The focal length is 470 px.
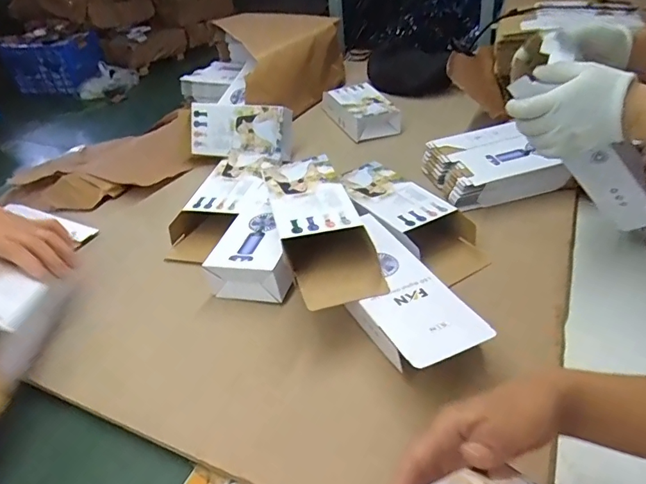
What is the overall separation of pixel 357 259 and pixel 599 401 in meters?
0.273

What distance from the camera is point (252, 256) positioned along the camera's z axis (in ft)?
1.911

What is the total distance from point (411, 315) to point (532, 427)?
193 mm

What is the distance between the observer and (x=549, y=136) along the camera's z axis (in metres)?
0.518

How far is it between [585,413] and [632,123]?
336mm

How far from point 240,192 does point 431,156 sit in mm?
320

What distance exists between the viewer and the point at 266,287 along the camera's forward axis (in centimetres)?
57.8

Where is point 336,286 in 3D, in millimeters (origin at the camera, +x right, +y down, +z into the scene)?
(15, 50, 520)

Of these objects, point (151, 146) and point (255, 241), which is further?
point (151, 146)

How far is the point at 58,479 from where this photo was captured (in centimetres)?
44.4

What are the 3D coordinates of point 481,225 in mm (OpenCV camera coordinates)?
(251, -27, 740)

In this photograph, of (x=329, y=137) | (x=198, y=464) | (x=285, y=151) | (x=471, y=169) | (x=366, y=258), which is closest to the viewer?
(x=198, y=464)

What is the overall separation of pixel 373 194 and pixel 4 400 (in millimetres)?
495

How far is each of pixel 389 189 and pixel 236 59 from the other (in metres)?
0.707

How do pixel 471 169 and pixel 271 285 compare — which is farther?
pixel 471 169

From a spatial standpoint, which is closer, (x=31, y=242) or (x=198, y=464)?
(x=198, y=464)

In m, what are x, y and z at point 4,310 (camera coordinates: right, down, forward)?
(-0.324, 0.069, 0.474)

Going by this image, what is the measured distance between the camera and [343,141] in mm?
982

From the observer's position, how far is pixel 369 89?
1027 mm

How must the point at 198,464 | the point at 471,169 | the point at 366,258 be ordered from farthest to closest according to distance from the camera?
1. the point at 471,169
2. the point at 366,258
3. the point at 198,464

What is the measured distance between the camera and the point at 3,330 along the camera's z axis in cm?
45.4

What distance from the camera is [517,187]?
0.704 meters

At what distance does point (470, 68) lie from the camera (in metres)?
0.889
